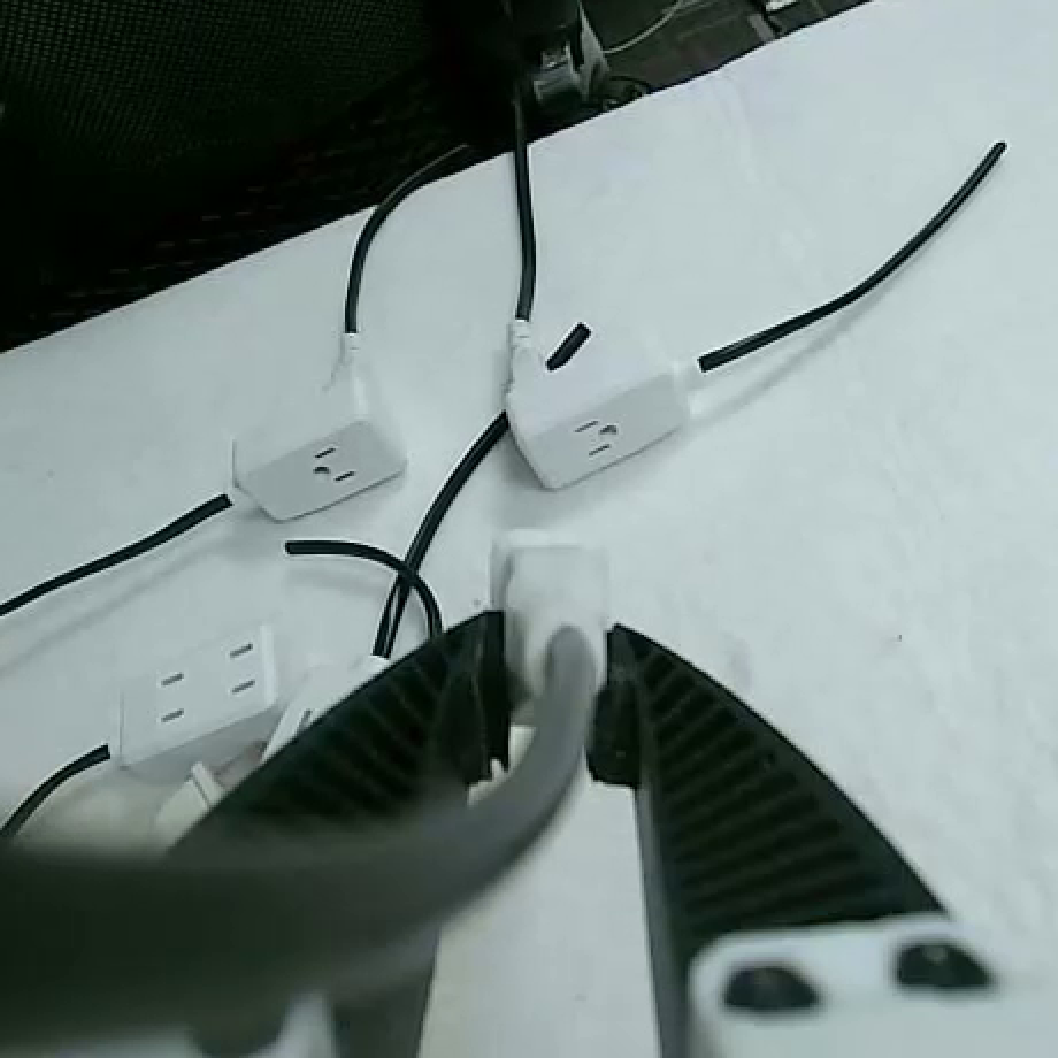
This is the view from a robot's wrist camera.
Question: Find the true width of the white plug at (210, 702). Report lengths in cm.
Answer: approximately 3.3 centimetres

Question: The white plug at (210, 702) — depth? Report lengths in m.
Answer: approximately 0.283 metres

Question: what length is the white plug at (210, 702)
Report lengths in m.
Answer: approximately 0.050 metres

